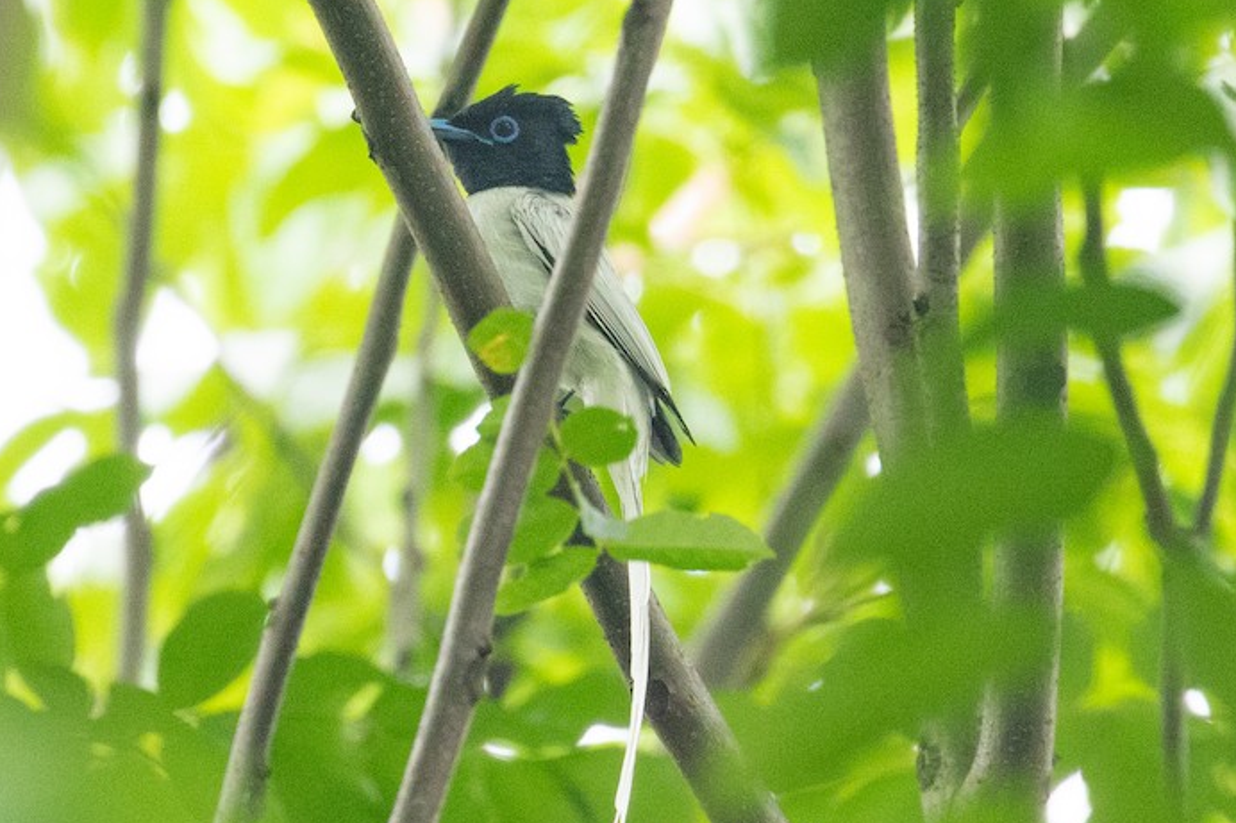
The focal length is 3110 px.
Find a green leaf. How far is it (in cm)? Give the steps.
Position in the image: (979, 490)
Endpoints: (840, 538), (1113, 445)
Apparent span = √((1113 - 840)² + (538 - 445)²) = 288 px
True span ≈ 7.1 cm
Depth = focal length · true span / apparent span = 3110 · 7.1 / 288 = 76.7 cm
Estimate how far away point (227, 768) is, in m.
1.204
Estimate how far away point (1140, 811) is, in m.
0.813
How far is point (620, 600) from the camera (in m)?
1.179
